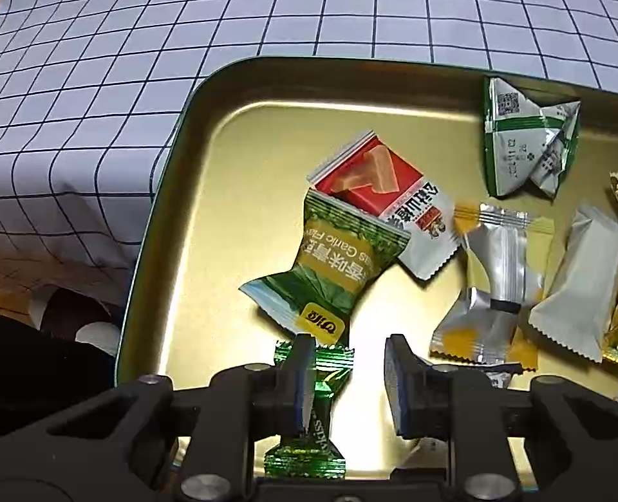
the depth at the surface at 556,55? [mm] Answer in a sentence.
I'd say 297 mm.
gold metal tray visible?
yes
